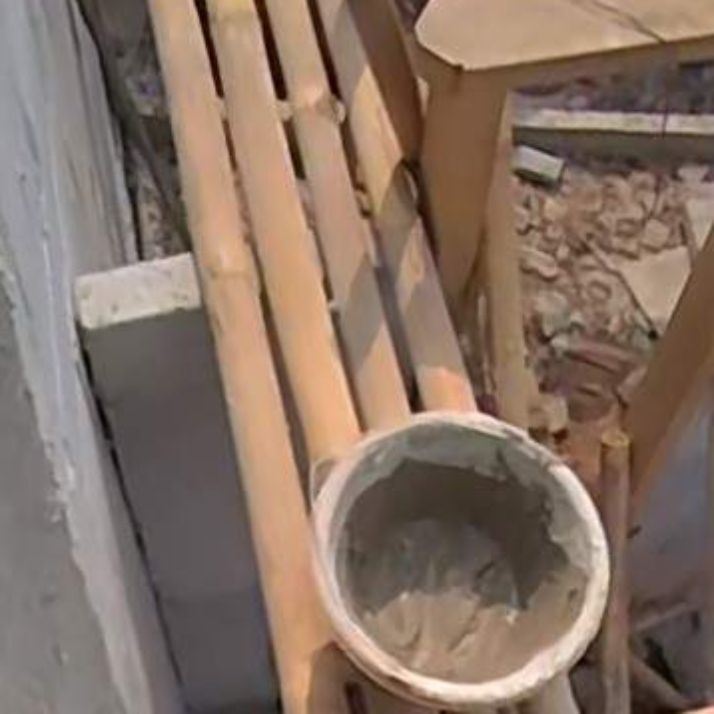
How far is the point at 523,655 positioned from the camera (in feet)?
4.029

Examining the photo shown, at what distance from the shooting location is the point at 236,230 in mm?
1526

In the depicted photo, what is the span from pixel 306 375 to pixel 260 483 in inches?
5.29

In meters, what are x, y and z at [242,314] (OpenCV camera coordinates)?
(-0.131, -0.049, 1.464)

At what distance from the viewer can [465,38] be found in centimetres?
124.7

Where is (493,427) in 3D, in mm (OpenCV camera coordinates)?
(127, 65, 1191)

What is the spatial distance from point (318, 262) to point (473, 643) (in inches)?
18.90

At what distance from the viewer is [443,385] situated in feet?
4.783

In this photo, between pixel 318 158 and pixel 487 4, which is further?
pixel 318 158

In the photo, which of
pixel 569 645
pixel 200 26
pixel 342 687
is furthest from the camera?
pixel 200 26

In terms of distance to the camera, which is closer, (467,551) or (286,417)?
(467,551)

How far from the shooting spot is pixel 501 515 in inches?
49.78

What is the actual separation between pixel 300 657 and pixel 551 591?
26.5 cm

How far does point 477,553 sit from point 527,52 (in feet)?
1.652

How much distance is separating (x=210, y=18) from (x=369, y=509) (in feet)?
2.445

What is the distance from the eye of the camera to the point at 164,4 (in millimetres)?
1704

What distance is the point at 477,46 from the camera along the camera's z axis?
124.9cm

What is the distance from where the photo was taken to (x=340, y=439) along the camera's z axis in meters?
1.430

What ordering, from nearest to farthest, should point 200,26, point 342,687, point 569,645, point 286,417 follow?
point 569,645 < point 342,687 < point 286,417 < point 200,26

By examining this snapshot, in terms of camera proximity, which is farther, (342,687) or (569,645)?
(342,687)

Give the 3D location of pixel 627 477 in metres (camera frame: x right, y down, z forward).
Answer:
(0.527, 0.234, 2.509)

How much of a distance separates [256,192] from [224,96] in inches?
6.06

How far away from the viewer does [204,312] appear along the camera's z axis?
151.5cm
